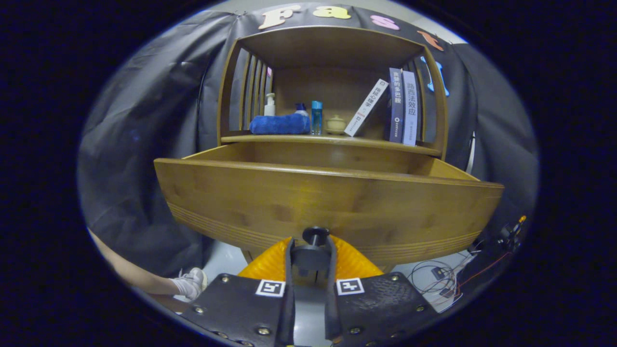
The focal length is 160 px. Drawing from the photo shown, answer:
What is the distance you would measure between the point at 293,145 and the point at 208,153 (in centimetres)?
23.3

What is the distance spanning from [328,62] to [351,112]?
0.916 ft

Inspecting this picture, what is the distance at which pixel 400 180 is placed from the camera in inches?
4.86

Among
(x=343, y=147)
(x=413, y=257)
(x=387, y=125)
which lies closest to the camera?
(x=413, y=257)

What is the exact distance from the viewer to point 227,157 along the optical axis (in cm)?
33.7

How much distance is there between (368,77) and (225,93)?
22.67 inches

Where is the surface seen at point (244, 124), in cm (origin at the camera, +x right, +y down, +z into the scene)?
(-22.9, -21.2, 46.0)

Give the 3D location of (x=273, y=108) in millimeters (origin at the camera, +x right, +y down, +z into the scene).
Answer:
(-152, -318, 536)

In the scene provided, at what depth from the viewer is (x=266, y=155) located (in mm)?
458

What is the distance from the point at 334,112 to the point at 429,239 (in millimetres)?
612

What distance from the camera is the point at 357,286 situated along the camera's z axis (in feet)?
0.197

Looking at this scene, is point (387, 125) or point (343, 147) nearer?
point (343, 147)

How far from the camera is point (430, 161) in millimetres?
299

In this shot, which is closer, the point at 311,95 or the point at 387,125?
the point at 387,125

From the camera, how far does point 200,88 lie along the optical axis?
1.649 ft

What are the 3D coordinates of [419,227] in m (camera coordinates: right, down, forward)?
(0.116, 0.060, 0.137)

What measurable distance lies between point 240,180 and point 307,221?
78mm

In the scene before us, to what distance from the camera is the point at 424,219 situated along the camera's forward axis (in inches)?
5.27

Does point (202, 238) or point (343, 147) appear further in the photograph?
point (202, 238)

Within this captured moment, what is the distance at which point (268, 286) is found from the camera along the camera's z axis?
60mm

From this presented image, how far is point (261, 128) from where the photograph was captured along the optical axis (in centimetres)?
38.9

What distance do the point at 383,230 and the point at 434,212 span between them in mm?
63

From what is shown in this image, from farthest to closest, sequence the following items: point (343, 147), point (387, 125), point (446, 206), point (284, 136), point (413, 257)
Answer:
point (387, 125), point (343, 147), point (284, 136), point (413, 257), point (446, 206)
